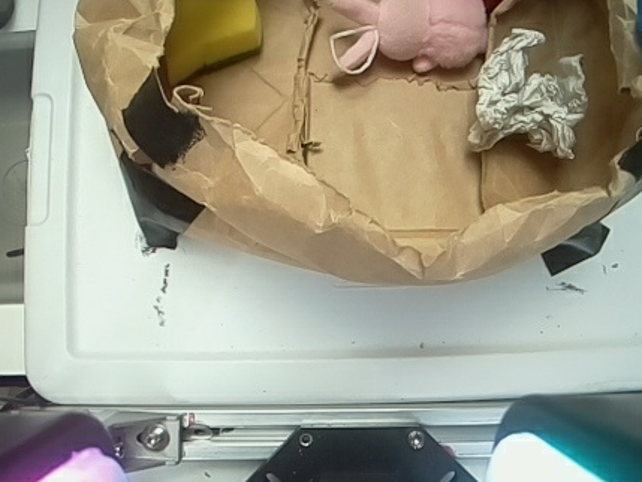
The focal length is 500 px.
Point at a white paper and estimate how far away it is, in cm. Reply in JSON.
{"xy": [527, 93], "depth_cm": 24.3}
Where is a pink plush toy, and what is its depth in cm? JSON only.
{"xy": [412, 23], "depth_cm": 26.2}
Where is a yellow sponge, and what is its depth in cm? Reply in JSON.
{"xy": [213, 30], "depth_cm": 27.0}
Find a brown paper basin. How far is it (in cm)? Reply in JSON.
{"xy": [285, 202], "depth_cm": 17.1}
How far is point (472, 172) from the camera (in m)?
0.283
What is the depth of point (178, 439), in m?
0.276
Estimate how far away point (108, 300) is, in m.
0.291
